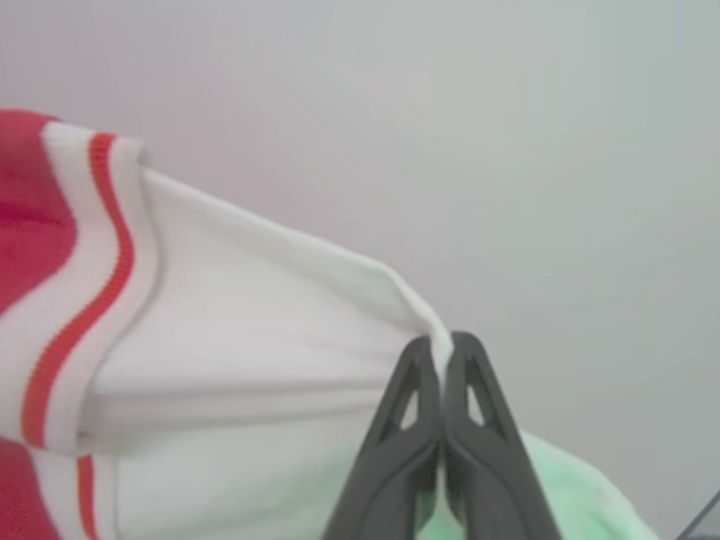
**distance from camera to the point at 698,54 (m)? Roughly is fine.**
0.21

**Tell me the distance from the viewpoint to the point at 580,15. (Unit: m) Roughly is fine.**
0.21

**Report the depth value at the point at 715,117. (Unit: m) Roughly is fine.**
0.22

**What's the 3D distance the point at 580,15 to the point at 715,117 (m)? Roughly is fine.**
0.07

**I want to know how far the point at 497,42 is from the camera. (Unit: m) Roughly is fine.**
0.22

